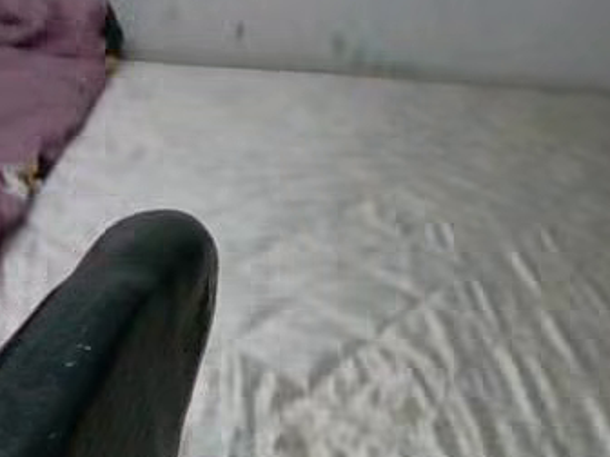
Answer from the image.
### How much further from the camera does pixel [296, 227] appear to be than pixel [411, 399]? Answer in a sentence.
Seen from the camera, pixel [296, 227] lies further off than pixel [411, 399] by about 0.246 m.

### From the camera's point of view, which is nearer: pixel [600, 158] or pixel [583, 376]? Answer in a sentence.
Between pixel [600, 158] and pixel [583, 376], the one closer to the camera is pixel [583, 376].

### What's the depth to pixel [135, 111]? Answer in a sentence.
The estimated depth of pixel [135, 111] from the camera is 1.177 m.

